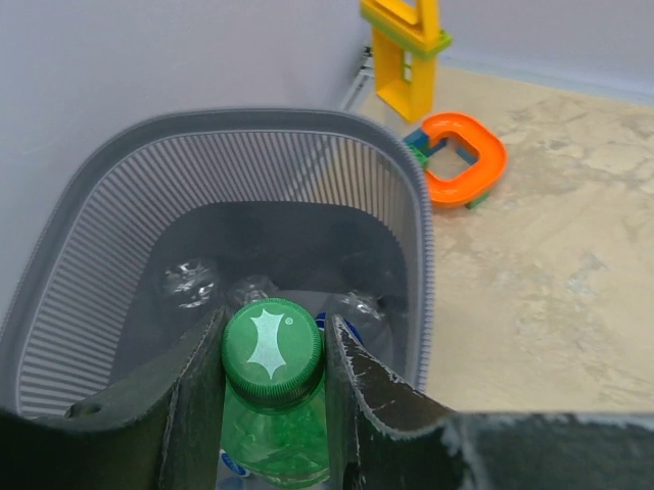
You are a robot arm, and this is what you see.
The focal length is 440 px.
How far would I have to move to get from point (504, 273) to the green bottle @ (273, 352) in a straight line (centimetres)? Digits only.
45.9
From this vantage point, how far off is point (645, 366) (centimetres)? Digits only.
45.7
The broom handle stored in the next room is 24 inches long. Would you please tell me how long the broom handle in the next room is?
24 inches.
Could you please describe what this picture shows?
A dark gripper holds a green bottle with a green cap over a grey bin containing some clear plastic items, with colourful plastic pieces on the beige surface nearby.
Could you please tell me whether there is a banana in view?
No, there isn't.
